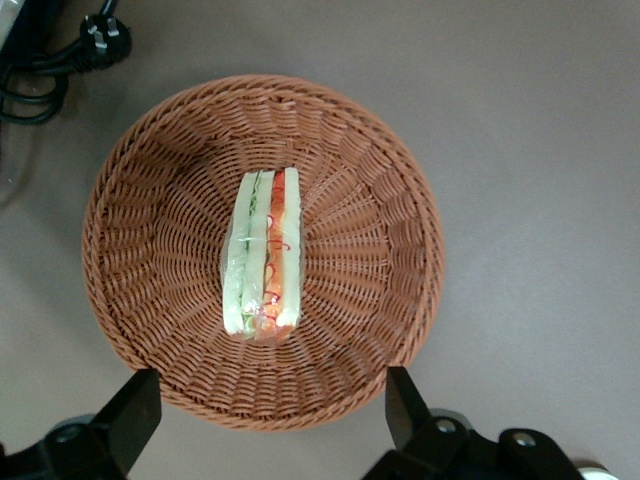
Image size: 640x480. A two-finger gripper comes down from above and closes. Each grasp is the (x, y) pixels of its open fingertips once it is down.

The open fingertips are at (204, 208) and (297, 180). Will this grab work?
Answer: No

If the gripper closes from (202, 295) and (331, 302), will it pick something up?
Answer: Yes

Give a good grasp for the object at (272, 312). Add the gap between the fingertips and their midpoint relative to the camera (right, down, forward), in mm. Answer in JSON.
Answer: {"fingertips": [[211, 271], [311, 247]], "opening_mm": 70, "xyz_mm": [-42, 10, 262]}

